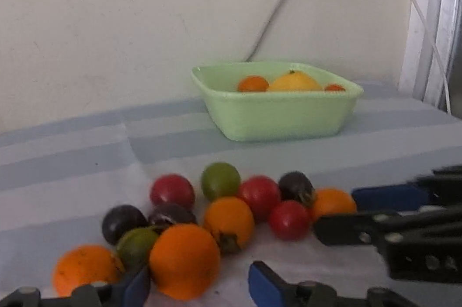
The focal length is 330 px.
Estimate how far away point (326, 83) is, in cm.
37.2
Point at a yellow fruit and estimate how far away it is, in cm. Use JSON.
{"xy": [295, 82], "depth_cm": 31.2}
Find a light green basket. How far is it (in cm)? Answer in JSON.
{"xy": [280, 117], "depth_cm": 30.4}
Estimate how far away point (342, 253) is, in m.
0.193
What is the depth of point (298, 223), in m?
0.191
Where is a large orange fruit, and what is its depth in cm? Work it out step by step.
Location: (185, 261)
Edge pixels: (167, 295), (202, 227)
Size in pixels = √((202 - 167)² + (295 - 227)²) = 76 px
Physical size ≈ 3.6 cm
Depth = focal length × physical size / size in pixels = 330 × 3.6 / 76 = 15.6 cm
